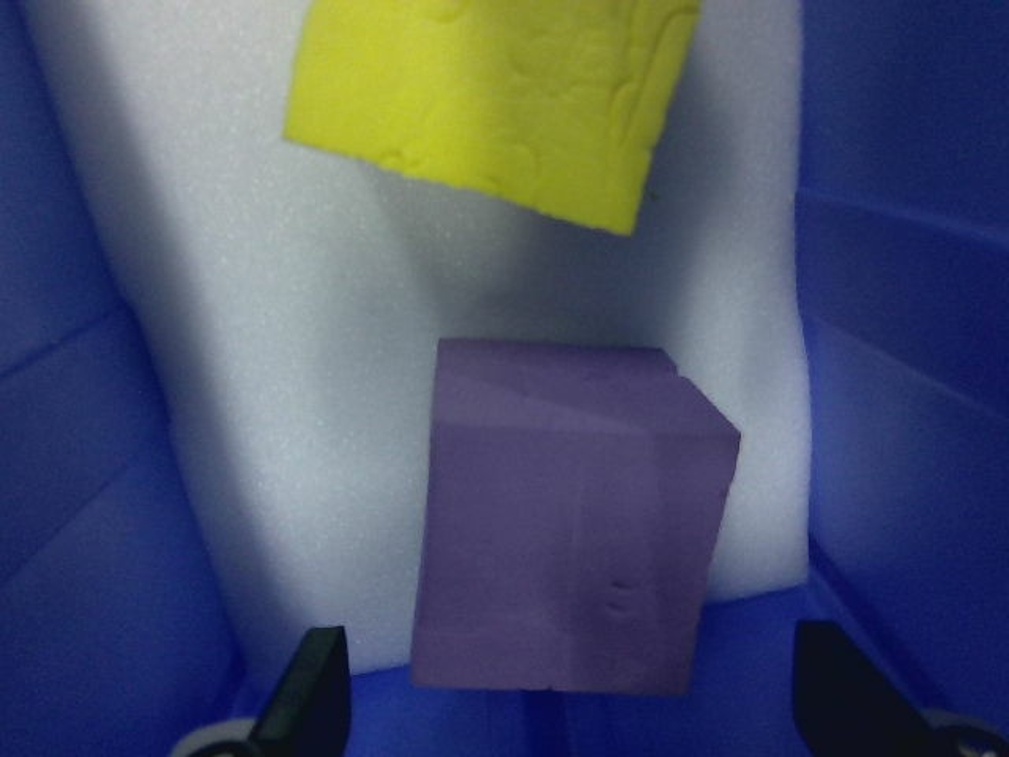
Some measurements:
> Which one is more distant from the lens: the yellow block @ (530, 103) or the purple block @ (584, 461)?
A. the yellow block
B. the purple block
B.
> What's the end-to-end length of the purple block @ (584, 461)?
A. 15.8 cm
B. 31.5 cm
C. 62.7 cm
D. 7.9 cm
D.
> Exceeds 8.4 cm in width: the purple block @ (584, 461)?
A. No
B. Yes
A.
